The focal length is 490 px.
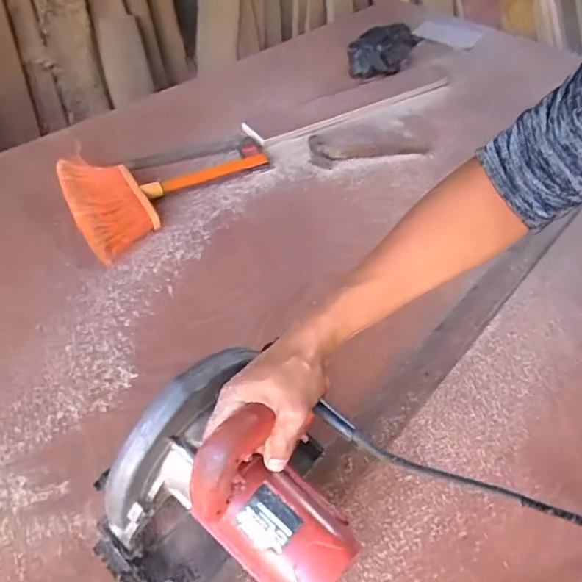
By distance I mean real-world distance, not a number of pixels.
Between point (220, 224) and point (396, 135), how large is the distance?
46.9 cm

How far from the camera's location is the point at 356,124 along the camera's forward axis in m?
1.104

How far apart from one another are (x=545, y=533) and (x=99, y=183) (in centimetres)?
86.2

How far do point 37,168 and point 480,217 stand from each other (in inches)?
34.43

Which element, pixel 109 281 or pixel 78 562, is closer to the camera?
pixel 78 562

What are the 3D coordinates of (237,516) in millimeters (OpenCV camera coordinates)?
(-48, 202, 435)

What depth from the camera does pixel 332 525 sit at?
0.430 meters

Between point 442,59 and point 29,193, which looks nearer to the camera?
point 29,193

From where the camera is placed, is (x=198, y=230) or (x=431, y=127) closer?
(x=198, y=230)

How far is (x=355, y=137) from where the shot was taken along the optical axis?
1.060m

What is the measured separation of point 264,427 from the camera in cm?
40.2

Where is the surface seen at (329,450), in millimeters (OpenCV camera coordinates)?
(47, 195, 592)

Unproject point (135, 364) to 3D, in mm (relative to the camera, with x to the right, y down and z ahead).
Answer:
(-216, 101, 673)

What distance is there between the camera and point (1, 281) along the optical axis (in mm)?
768

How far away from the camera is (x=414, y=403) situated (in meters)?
0.630

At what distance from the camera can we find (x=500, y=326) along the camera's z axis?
2.423 ft

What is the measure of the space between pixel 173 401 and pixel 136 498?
0.370 ft

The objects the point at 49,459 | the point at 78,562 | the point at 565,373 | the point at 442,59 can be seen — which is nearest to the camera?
the point at 78,562

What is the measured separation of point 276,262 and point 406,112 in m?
0.564

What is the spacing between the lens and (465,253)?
43.0 cm

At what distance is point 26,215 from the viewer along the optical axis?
0.889m

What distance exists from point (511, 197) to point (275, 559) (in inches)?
14.51

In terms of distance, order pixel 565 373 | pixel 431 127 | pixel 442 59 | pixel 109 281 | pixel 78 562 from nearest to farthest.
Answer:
pixel 78 562, pixel 565 373, pixel 109 281, pixel 431 127, pixel 442 59
